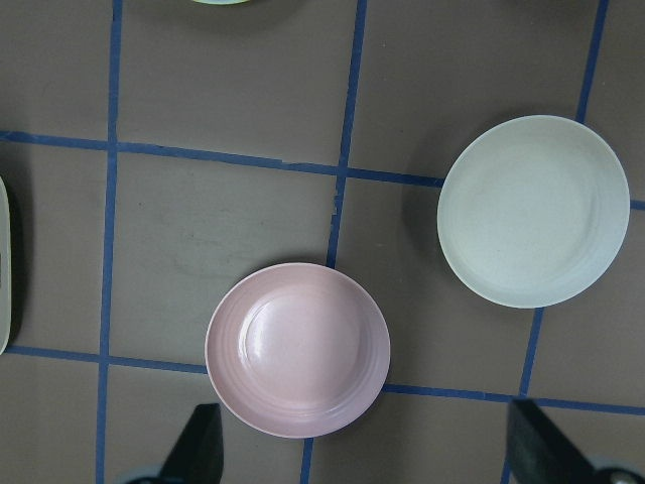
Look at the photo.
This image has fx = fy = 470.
- the spot at (185, 248) camera distance: 51.0 cm
- Euclidean the spot at (298, 26)–the spot at (188, 427): 43.3 cm
- nearer of the spot at (188, 427) and the spot at (63, 23): the spot at (188, 427)
- range the spot at (126, 171) to the spot at (63, 23): 15.7 cm
